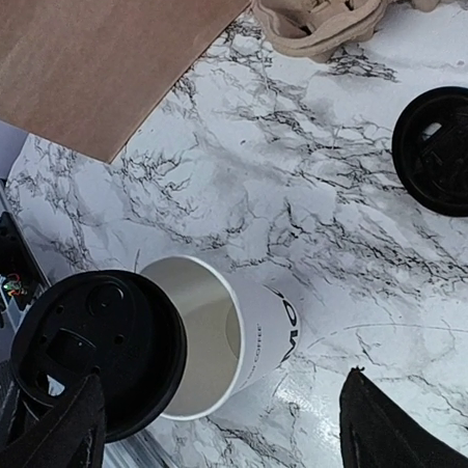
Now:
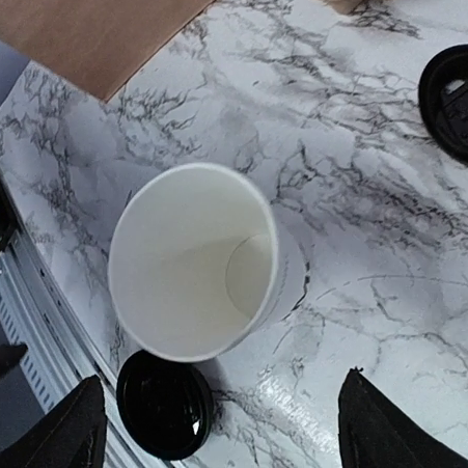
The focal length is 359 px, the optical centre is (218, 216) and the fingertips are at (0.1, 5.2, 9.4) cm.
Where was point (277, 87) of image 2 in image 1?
[262, 145]
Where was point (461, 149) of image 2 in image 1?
[436, 200]
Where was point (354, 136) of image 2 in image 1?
[336, 191]
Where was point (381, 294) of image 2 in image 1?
[366, 341]
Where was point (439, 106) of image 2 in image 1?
[416, 153]
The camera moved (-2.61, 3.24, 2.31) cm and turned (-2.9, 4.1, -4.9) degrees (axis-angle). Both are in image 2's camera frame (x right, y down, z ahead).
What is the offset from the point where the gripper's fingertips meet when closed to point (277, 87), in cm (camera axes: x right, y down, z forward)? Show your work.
In image 1: (262, 145)
Lens distortion: too large to triangulate
Depth by eye ≈ 27.9 cm
Right of the camera ≈ 4.8 cm
Down from the camera ≈ -10.5 cm
From the fingertips = (right, down, depth) − fingertips = (4.8, -10.5, 27.9) − (0.1, 5.2, 9.4) = (4.7, -15.7, 18.5) cm
Would the fingertips close on that exact spot? no
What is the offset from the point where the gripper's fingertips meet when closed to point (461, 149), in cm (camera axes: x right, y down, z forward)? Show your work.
In image 1: (436, 200)
Lens distortion: too large to triangulate
Depth by eye ≈ 18.5 cm
Right of the camera ≈ 15.1 cm
Down from the camera ≈ -4.1 cm
From the fingertips = (right, down, depth) − fingertips = (15.1, -4.1, 18.5) − (0.1, 5.2, 9.4) = (15.0, -9.3, 9.1) cm
Would the fingertips close on that exact spot? no
